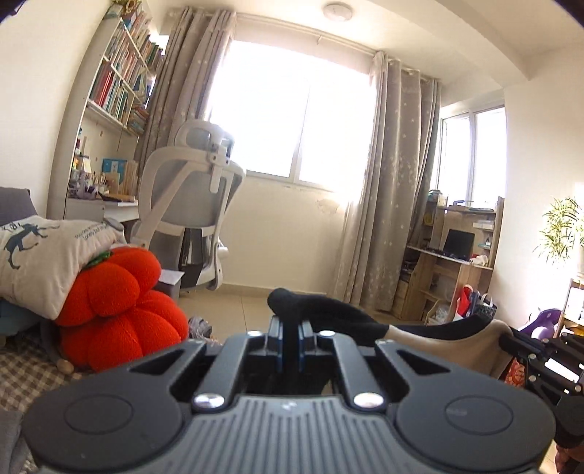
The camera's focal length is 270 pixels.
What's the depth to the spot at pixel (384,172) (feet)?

7.5

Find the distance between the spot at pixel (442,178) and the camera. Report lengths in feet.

8.3

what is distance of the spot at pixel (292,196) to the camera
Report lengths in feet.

7.9

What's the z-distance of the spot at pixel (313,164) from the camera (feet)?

7.8

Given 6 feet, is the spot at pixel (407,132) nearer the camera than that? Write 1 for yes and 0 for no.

0

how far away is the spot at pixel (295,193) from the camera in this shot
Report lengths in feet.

7.9

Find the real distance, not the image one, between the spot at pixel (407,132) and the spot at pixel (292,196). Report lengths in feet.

4.3

